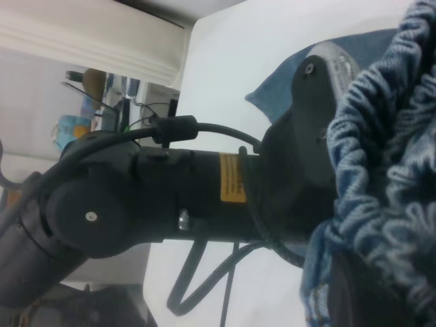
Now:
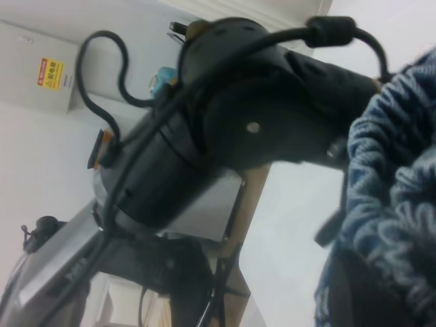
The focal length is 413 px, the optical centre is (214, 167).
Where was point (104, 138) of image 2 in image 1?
[8, 197]
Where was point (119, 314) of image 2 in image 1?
out of view
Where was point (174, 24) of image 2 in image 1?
[70, 73]
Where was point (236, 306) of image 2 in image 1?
out of view
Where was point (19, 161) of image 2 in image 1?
out of view
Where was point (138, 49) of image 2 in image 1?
[35, 102]
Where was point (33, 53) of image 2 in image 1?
out of view
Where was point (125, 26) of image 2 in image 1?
[18, 80]
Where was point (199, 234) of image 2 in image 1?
[125, 280]
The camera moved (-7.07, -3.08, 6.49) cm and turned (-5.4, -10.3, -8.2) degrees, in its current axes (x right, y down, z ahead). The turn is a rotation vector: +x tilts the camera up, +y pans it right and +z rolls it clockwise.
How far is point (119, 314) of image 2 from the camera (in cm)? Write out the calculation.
Same point in image 1: out of view, so can't triangulate
Depth by eye ≈ 305.6 cm
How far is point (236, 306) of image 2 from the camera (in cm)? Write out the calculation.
Same point in image 1: out of view, so can't triangulate
Depth by eye ≈ 267.3 cm
